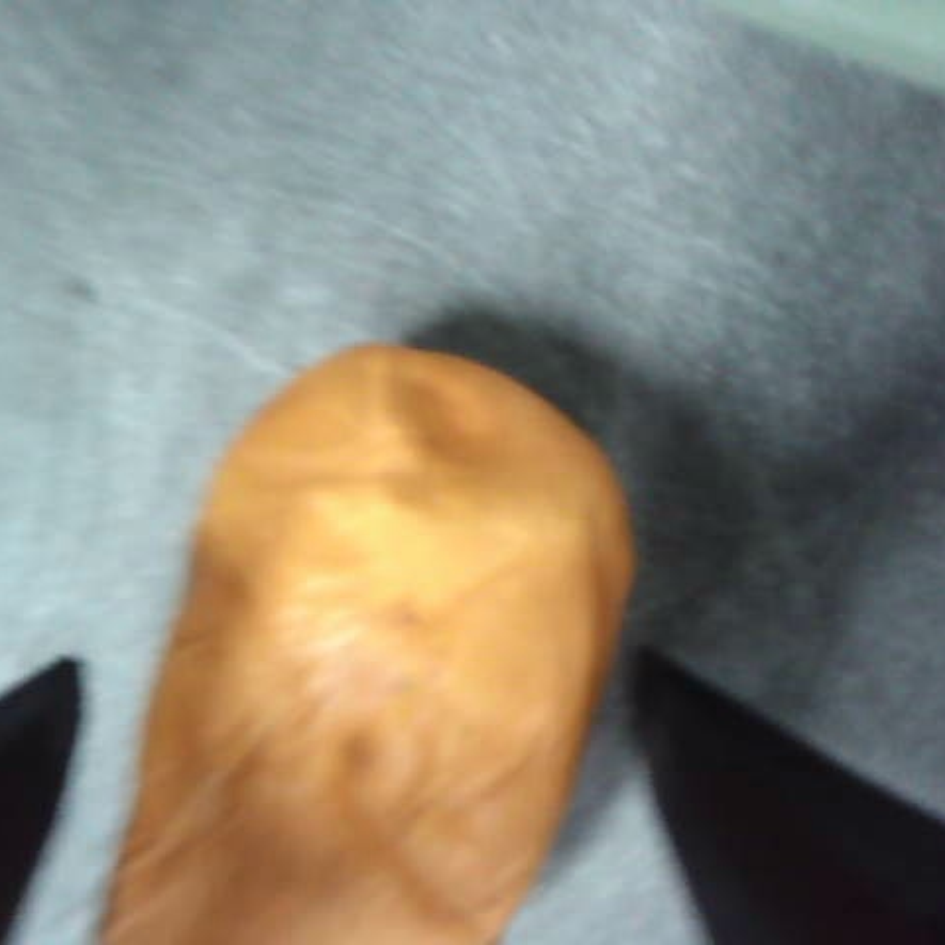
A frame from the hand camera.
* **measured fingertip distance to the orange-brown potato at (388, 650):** 1.5 inches.
